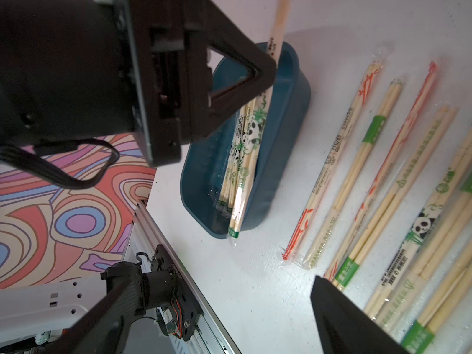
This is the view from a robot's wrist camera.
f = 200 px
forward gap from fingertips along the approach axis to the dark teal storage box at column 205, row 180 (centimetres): 28.0
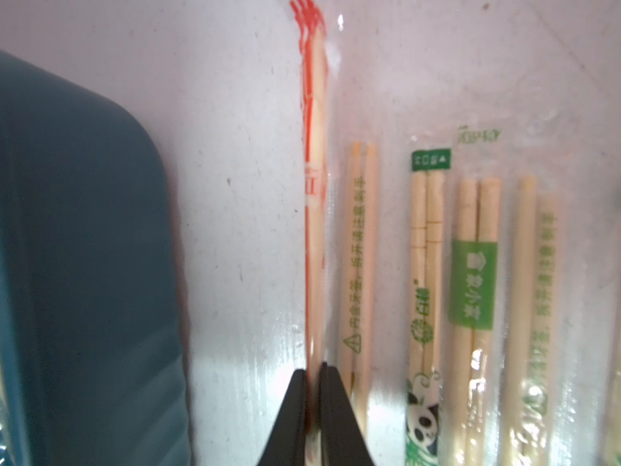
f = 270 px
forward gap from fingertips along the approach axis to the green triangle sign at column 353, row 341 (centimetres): 1.2
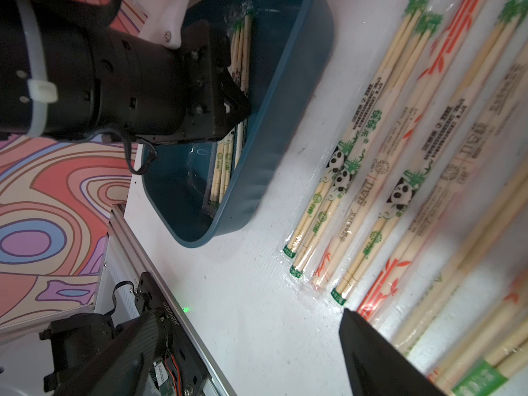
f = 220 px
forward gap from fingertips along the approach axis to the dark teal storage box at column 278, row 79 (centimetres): 10.9
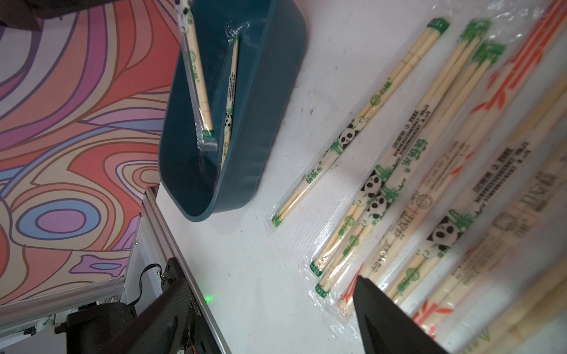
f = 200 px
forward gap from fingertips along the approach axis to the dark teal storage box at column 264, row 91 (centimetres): 13.5
